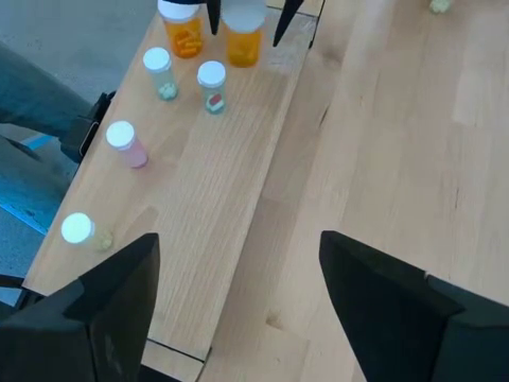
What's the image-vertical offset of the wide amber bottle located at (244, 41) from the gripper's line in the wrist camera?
It's 7.3 centimeters up.
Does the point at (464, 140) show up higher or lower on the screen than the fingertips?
In the picture, the point at (464, 140) appears higher than the fingertips.
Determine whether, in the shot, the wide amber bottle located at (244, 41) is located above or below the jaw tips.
The wide amber bottle located at (244, 41) appears above the jaw tips in the shot.
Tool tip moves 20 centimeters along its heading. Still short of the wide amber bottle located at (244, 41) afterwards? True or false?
true
